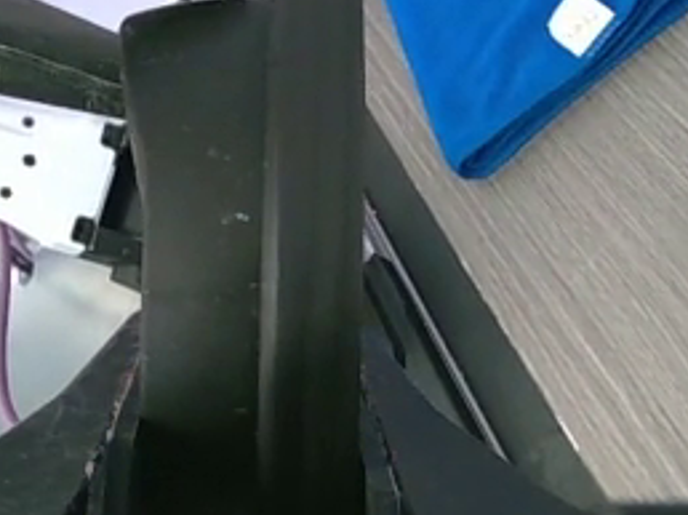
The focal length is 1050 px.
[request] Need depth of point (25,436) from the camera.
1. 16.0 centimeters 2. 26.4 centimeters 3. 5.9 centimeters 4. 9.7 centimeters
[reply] 4
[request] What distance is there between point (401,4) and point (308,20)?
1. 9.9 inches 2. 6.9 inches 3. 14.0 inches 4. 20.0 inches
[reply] 4
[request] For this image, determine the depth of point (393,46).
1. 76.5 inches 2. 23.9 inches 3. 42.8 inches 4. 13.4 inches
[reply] 2
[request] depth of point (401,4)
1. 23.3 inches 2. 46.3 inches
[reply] 1
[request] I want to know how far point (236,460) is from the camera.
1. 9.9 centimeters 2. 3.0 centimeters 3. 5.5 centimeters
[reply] 1
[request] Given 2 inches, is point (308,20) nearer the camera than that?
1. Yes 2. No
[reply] 2
